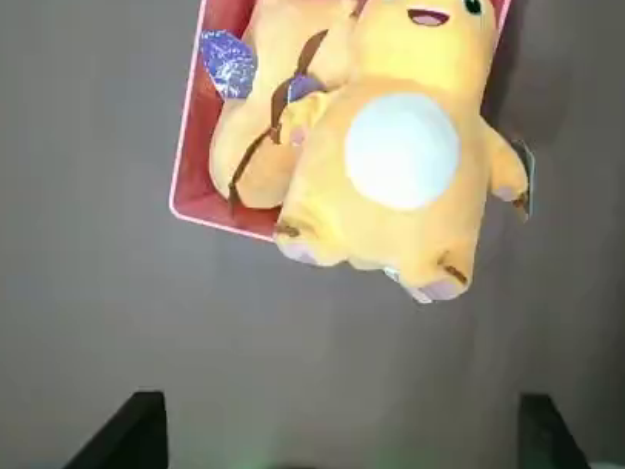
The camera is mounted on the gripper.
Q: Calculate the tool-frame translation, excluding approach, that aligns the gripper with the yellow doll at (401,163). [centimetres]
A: Go 1.9 centimetres right and 5.1 centimetres up.
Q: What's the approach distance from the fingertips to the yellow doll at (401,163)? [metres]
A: Around 0.244 metres forward.
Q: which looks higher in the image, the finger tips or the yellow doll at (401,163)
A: In the image, the yellow doll at (401,163) appears higher than the finger tips.
